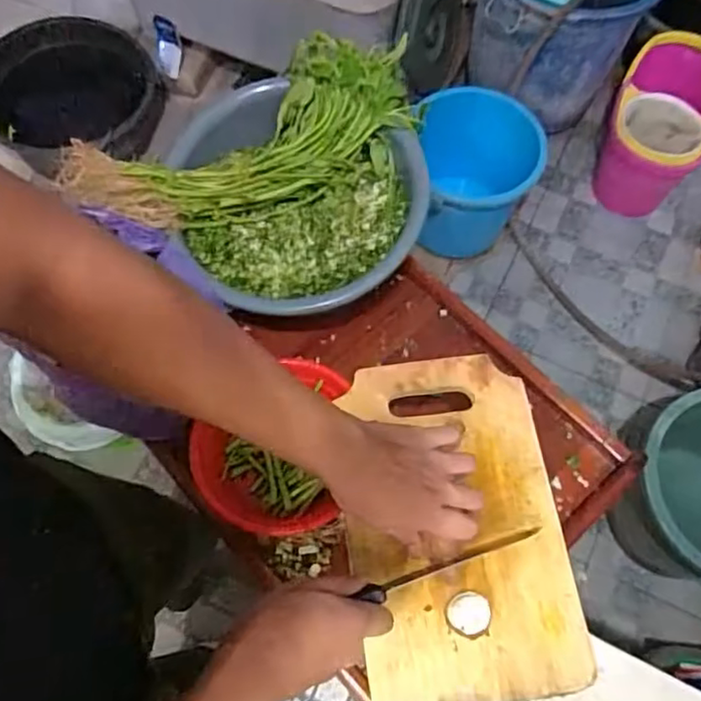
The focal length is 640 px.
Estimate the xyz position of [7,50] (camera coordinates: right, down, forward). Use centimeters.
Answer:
(-85.0, -74.1, 164.1)

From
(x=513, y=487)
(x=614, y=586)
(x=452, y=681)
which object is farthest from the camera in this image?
(x=614, y=586)

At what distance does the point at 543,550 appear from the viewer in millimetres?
534

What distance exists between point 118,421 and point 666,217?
1.453 meters

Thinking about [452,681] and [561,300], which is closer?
[452,681]

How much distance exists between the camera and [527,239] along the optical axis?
1570 mm

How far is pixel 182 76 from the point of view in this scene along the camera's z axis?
66.55 inches

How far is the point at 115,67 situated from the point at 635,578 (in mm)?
1675

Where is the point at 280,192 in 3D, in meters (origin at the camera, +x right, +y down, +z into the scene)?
(-0.084, -0.190, 0.781)

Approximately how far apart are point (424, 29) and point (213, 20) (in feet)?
1.763

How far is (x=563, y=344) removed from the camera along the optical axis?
4.860 ft

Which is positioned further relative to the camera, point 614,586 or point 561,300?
point 561,300

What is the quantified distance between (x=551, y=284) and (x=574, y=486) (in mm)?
864

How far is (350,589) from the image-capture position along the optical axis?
457mm

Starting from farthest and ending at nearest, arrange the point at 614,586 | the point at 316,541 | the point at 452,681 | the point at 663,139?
the point at 663,139, the point at 614,586, the point at 316,541, the point at 452,681

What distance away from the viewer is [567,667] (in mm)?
497

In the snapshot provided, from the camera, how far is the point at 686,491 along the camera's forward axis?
50.89 inches

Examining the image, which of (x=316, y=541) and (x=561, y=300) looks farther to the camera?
(x=561, y=300)

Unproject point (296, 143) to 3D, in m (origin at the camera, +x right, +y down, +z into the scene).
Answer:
(-0.065, -0.249, 0.785)

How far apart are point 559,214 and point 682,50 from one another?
47.2 centimetres

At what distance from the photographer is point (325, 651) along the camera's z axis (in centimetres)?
40.9

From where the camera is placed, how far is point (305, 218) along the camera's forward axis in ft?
2.646

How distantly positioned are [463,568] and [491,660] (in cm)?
7.3
